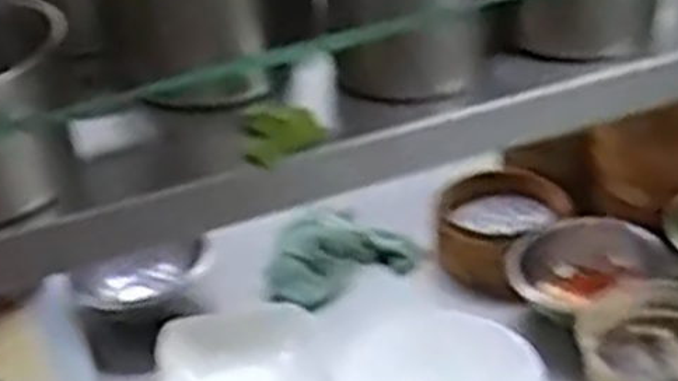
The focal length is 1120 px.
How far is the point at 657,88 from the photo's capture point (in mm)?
723

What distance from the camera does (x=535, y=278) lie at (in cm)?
112.8

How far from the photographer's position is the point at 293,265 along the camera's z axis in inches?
45.94

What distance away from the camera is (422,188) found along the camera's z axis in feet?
4.11

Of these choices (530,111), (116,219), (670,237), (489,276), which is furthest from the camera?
(489,276)

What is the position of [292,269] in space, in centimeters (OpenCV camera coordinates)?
(-4.9, 8.3, 116.5)

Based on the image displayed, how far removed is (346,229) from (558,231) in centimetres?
22.3

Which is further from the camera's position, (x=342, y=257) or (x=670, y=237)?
(x=342, y=257)

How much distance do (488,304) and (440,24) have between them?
21.68 inches

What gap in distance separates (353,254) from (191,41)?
53.2 cm

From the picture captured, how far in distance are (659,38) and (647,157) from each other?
0.40 metres

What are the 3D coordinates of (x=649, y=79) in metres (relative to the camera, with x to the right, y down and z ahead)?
(0.196, -0.070, 0.713)

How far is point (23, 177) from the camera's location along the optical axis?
650 millimetres

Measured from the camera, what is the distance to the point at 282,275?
3.808 feet

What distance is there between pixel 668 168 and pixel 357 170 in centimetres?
55.7

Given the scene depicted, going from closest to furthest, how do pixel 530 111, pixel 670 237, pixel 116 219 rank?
pixel 116 219
pixel 530 111
pixel 670 237

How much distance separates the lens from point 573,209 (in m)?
1.17

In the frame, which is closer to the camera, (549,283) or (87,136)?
(87,136)

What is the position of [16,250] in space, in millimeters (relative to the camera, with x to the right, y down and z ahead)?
(-178, 33, 609)

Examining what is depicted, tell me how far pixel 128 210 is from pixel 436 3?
212mm

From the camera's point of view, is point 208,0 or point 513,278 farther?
point 513,278

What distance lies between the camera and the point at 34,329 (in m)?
1.09

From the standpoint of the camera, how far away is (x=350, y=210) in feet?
3.97
